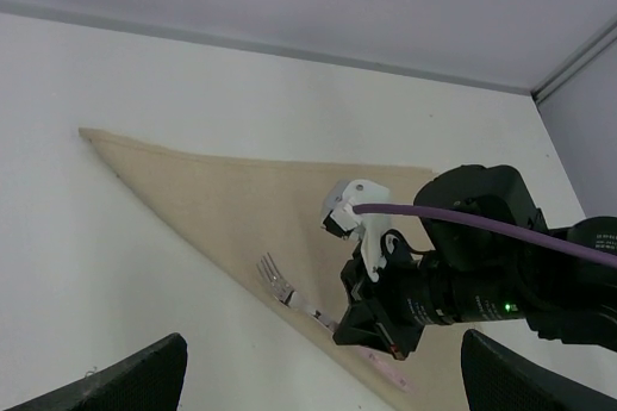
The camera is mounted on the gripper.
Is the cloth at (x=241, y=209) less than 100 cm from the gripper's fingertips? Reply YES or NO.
YES

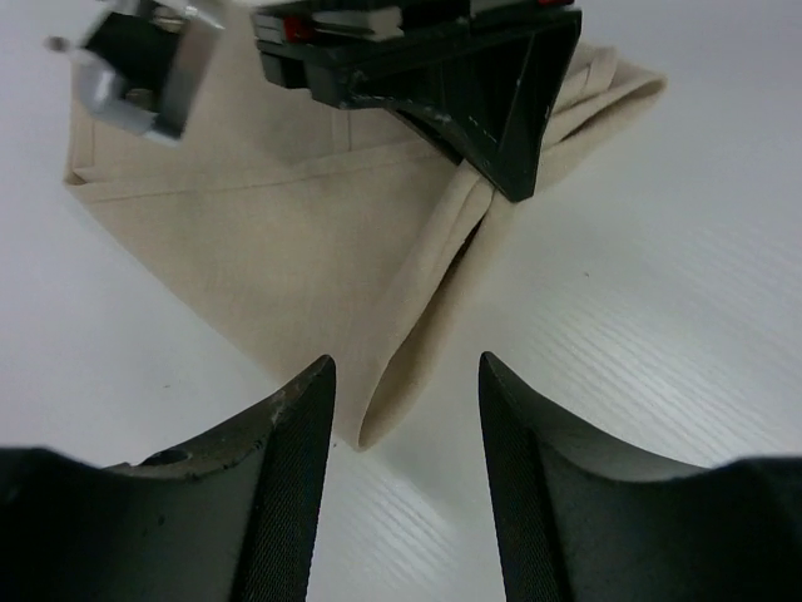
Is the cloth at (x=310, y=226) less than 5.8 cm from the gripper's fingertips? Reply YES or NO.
NO

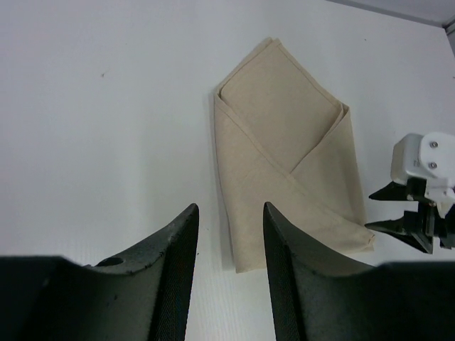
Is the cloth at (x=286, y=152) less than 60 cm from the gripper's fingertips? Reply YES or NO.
YES

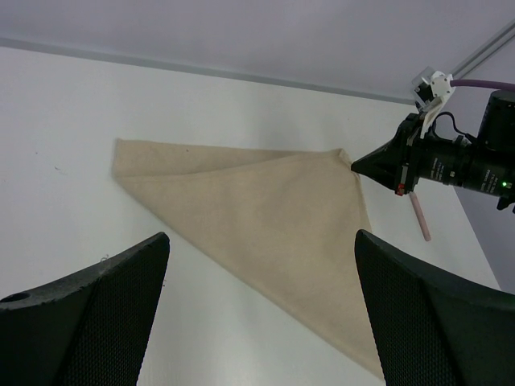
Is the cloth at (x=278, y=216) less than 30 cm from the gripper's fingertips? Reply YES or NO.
NO

